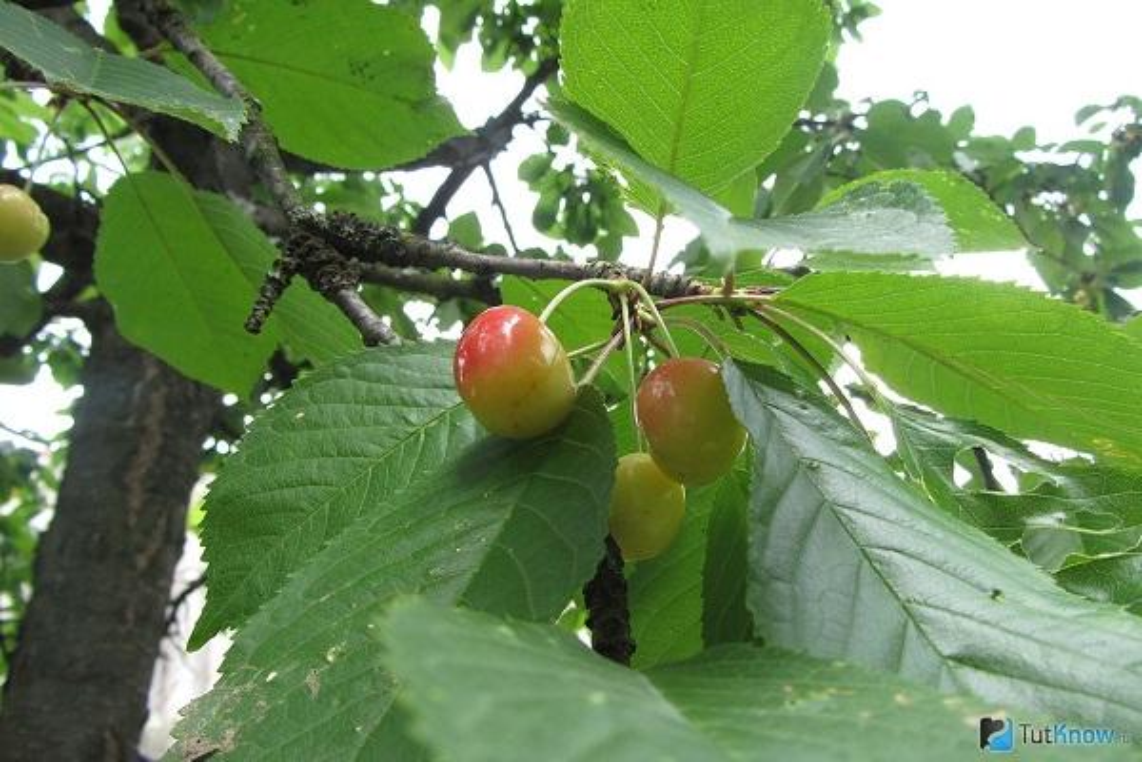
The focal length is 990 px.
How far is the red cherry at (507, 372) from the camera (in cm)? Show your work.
Endpoints: (514, 305), (514, 439)
Real span ≈ 2.1 cm
Apparent span = 439 - 305 = 134 px
Depth = focal length × real span / apparent span = 990 × 2.1 / 134 = 15.5 cm
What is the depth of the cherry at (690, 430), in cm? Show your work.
Endpoints: (664, 361), (714, 480)
Real span ≈ 2.1 cm
Apparent span = √((714 - 664)² + (480 - 361)²) = 129 px
Depth = focal length × real span / apparent span = 990 × 2.1 / 129 = 16.1 cm
